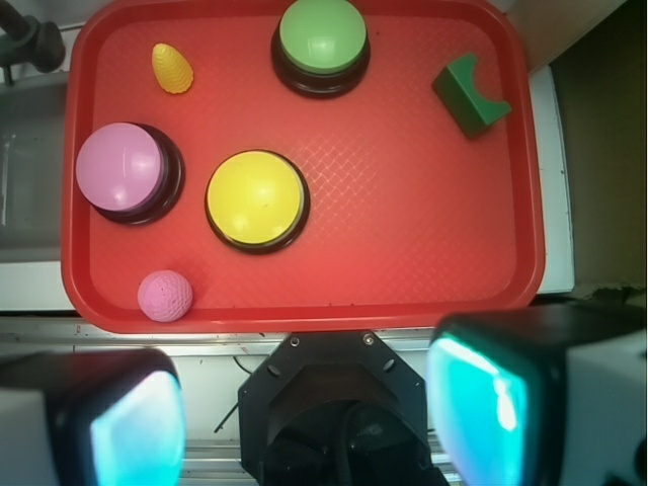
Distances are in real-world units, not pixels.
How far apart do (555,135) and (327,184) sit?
0.742 ft

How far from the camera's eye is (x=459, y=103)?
273 millimetres

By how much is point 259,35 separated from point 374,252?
0.218m

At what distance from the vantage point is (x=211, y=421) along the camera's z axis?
27.4 cm

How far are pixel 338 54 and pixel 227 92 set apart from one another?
101mm

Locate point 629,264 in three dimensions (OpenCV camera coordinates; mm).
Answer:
(255, 13, 240)

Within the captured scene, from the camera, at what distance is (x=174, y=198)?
274 mm

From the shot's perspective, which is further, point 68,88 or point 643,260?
point 68,88

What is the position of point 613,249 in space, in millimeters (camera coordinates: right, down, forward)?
(253, 1, 255)

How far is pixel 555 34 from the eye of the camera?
24.2 cm

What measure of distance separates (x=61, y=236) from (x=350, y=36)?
28.5 cm

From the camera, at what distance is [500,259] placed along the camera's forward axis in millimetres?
285

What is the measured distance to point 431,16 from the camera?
293 mm

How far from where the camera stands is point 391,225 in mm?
284

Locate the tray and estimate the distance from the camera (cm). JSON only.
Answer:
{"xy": [425, 252], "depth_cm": 28.4}

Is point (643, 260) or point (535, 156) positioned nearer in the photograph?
point (643, 260)

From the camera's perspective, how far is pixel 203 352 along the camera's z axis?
0.276 meters
